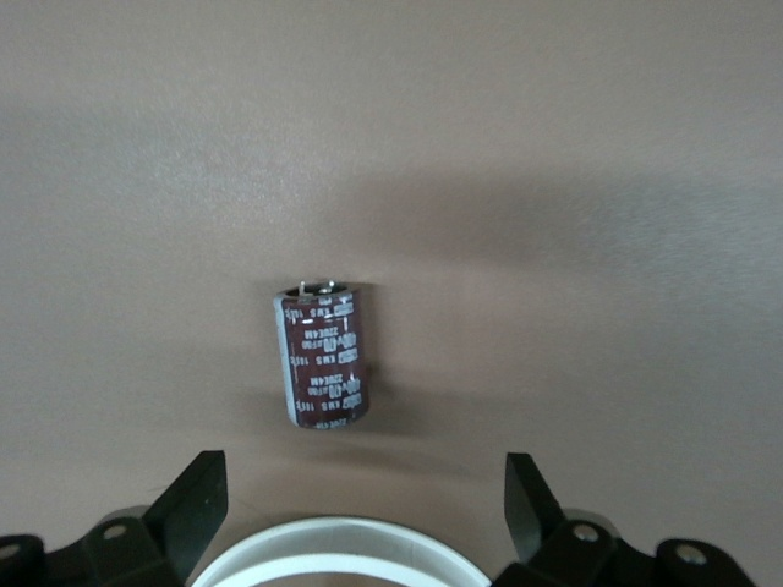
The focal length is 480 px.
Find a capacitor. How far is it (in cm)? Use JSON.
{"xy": [322, 357], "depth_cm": 15.7}
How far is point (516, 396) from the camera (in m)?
0.187
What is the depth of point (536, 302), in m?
0.179
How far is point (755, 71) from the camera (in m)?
0.160
